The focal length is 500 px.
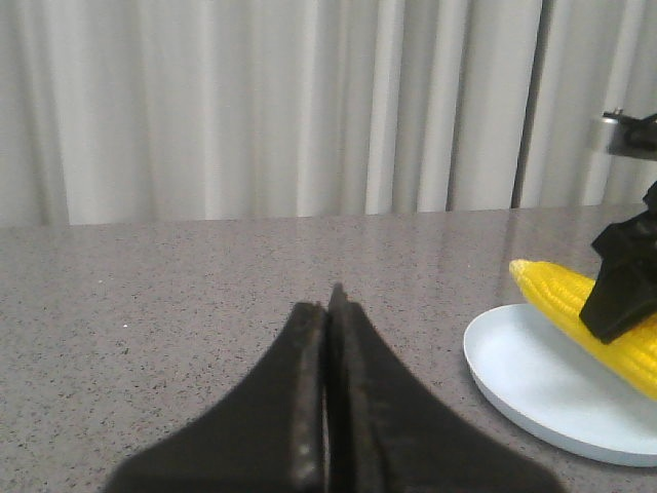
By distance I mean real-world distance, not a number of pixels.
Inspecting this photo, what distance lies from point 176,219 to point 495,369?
50.5 centimetres

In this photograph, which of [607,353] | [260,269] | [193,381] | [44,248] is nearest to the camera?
[607,353]

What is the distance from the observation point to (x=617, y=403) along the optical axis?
374 mm

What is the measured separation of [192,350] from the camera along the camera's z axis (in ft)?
1.391

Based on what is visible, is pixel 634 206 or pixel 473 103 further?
pixel 634 206

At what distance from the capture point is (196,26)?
643mm

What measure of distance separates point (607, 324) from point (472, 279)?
0.225 m

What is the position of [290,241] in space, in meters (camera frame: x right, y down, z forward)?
(-0.052, 0.024, 0.661)

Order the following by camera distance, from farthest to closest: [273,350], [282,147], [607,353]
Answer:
[282,147] > [607,353] > [273,350]

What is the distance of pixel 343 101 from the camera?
73.2 cm

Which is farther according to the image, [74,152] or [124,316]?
[74,152]

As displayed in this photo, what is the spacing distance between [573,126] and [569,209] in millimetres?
133

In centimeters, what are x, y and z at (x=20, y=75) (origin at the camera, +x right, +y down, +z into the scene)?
(-39.5, -18.9, 64.7)

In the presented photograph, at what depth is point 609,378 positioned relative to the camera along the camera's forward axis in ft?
1.316

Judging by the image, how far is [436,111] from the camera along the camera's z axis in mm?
750

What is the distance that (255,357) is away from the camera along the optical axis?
0.417 m

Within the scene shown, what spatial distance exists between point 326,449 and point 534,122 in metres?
0.693

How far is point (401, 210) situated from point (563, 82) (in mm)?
312

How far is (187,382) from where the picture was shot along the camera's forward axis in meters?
0.385

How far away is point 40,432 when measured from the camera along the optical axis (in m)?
0.333

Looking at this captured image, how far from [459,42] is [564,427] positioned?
54.3 cm

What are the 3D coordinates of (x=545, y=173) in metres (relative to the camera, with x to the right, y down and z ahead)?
(0.356, -0.083, 0.835)

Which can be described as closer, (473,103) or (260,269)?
(260,269)
